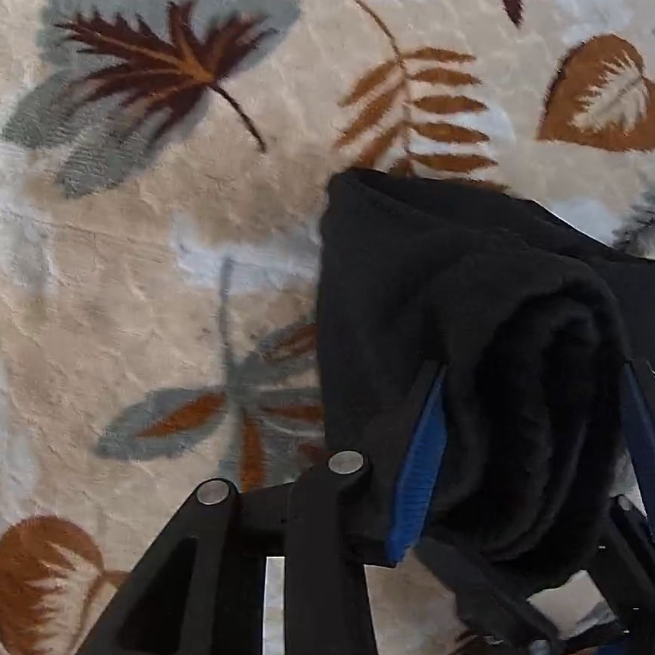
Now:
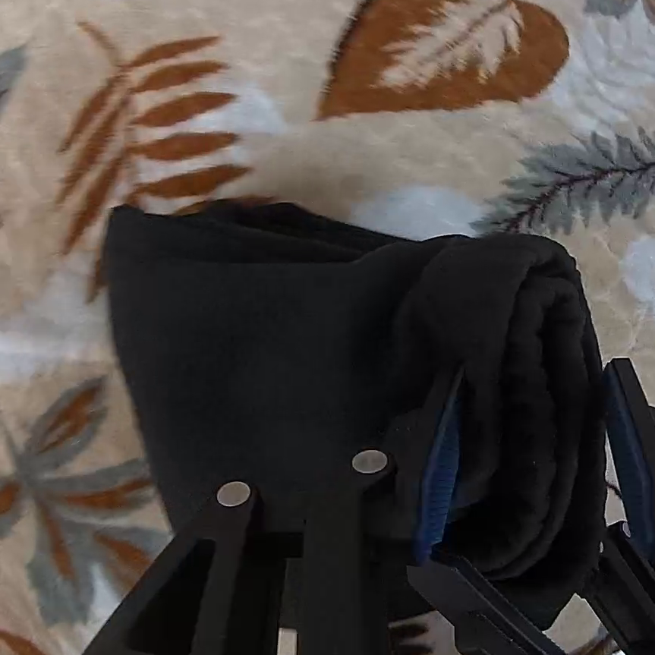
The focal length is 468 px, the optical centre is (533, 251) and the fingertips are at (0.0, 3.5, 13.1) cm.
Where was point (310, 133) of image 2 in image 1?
[531, 147]
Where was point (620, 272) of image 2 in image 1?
out of view
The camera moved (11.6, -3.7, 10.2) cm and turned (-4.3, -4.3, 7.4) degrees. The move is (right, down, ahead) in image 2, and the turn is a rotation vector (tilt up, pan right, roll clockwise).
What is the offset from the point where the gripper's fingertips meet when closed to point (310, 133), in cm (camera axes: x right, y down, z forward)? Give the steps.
In image 1: (531, 147)
Lens distortion: too large to triangulate
Depth ≈ 19.6 cm
Right of the camera ≈ -10.4 cm
Down from the camera ≈ -5.5 cm
From the fingertips = (right, down, depth) - fingertips = (-10.4, -5.5, 19.6) - (0.0, 3.5, 13.1) = (-10.4, -9.0, 6.5) cm
Is that point where the fingertips would close? no
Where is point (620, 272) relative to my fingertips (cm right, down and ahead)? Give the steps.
In image 1: out of view, so can't triangulate
Depth ≈ 29.7 cm
Right of the camera = (x - centre x) · depth / focal length = (620 - 533) · 29.7 / 468 = 5.5 cm
Down from the camera = (y - centre y) · depth / focal length = (272 - 251) · 29.7 / 468 = 1.3 cm
From the fingertips = (right, down, depth) - fingertips = (5.5, 1.3, 29.7) - (0.0, 3.5, 13.1) = (5.5, -2.2, 16.6) cm
Is that point where the fingertips would close? no
